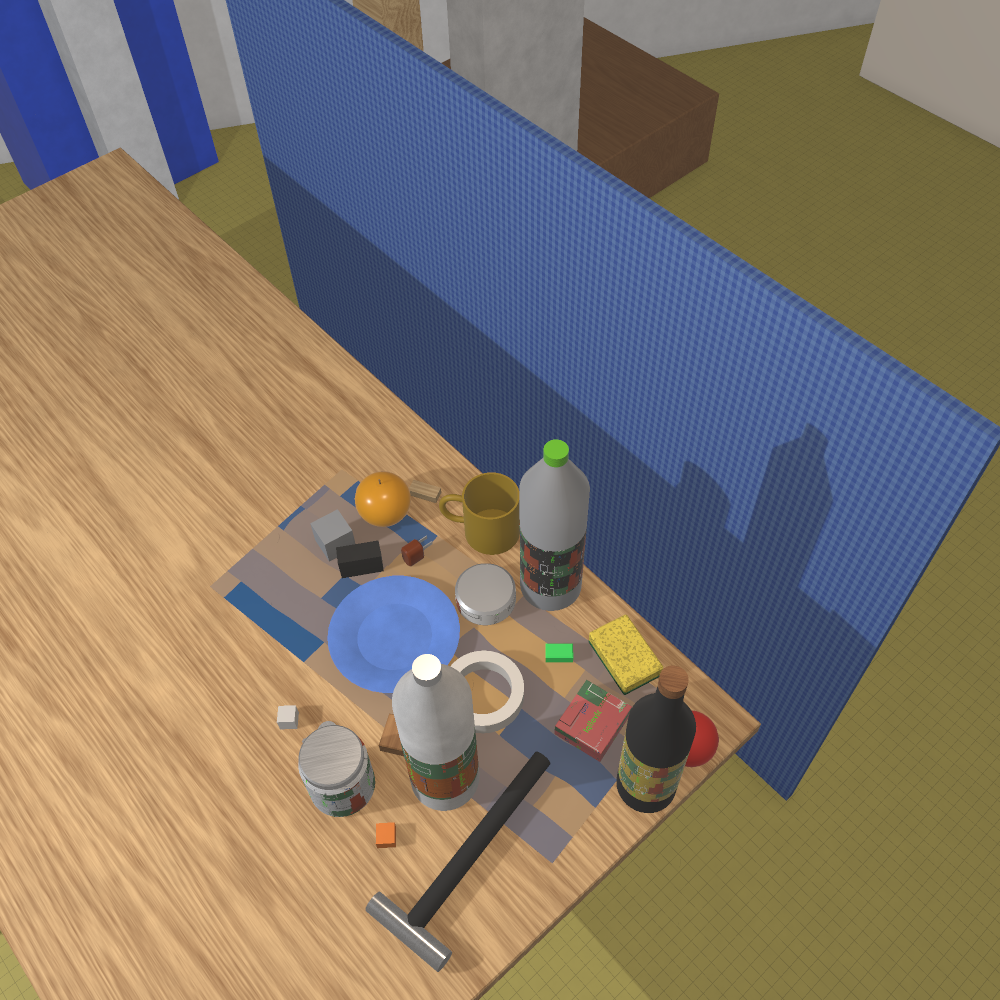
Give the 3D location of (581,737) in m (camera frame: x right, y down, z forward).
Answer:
(0.104, 0.303, 1.331)

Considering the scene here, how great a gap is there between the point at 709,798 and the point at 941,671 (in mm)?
622

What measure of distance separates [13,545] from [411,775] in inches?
28.88

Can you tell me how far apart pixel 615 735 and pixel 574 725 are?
5.6 centimetres

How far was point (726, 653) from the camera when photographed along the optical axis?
2.01 metres

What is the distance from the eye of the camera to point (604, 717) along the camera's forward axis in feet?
4.42

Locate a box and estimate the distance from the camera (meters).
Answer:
[593, 720], 1.344 meters

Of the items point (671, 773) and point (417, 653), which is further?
point (417, 653)

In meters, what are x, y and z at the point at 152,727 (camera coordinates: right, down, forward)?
(-0.459, 0.301, 1.379)

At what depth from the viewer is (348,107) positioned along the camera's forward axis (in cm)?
194.2

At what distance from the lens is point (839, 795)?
7.147ft

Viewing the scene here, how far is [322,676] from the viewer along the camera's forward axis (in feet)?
4.65

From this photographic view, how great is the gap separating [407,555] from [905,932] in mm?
1302

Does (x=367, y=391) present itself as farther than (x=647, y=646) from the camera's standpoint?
Yes

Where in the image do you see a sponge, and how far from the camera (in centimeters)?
(625, 654), 139.9 centimeters

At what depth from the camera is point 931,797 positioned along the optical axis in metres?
2.17

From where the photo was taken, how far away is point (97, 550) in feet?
5.07

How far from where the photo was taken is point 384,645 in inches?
56.63

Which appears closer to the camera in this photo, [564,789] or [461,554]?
[564,789]
